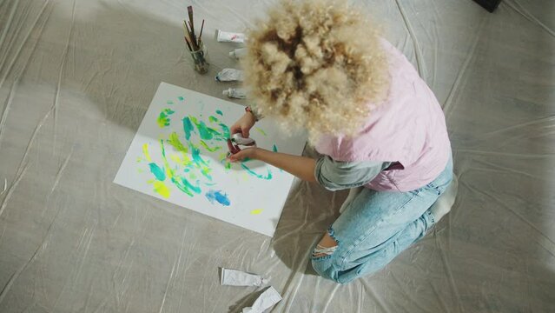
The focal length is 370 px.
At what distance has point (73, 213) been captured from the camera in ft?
3.32

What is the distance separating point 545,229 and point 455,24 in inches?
26.5

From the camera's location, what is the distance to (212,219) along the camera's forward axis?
1.00m

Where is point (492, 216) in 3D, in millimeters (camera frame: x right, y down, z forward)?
(591, 166, 1015)

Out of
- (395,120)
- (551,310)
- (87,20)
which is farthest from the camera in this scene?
(87,20)

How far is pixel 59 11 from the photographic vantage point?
1.21 m

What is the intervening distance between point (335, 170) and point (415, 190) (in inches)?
10.9

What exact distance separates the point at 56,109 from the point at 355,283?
99cm

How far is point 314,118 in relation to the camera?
0.55 metres

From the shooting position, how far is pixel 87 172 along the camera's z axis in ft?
3.42

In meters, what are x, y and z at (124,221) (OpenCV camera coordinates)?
(-0.42, 0.18, 1.00)

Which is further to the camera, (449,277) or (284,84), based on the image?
(449,277)

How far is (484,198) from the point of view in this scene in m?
1.03

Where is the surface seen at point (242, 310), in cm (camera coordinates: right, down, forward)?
(-9, 39, 93)

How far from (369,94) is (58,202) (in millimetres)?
911

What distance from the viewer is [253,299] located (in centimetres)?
95

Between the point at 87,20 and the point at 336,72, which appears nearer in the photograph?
the point at 336,72

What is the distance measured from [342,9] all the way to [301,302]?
2.35ft

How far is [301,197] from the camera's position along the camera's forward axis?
3.33 feet

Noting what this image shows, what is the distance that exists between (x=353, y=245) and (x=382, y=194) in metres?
0.14

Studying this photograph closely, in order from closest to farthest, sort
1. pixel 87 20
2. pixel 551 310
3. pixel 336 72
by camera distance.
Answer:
pixel 336 72 < pixel 551 310 < pixel 87 20

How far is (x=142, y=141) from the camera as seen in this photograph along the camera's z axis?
41.2 inches
